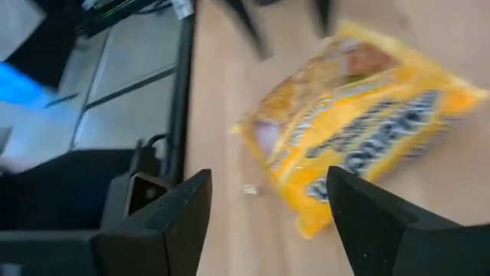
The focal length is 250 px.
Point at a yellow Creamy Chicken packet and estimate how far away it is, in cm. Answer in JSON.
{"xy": [381, 100], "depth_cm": 16.8}
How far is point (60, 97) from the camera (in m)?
2.31
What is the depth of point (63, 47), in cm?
246.7
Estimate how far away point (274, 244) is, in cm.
18.4
